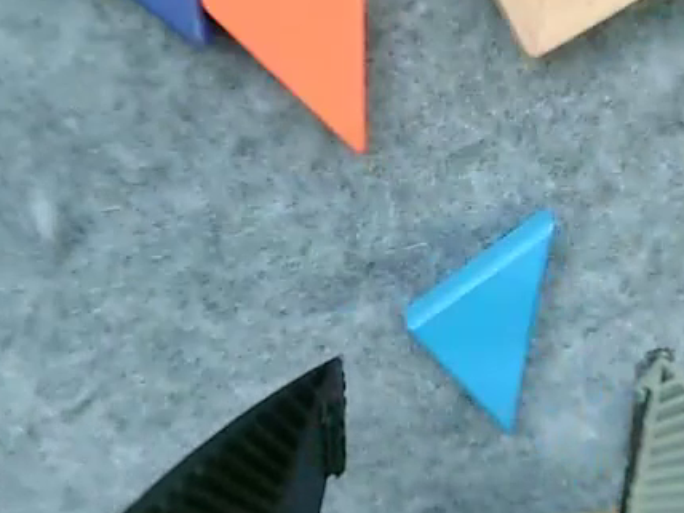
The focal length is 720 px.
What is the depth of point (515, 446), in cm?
16.4
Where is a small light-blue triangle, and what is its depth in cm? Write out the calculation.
Pixel: (489, 314)
Opposite edges: (413, 299), (534, 323)
Size in the image = √((534 − 413)² + (323 − 299)²) = 123 px
Physical size ≈ 2.4 cm
Depth = focal length × physical size / size in the image = 720 × 2.4 / 123 = 14.0 cm
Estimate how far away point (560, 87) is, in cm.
13.0
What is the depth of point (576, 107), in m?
0.131
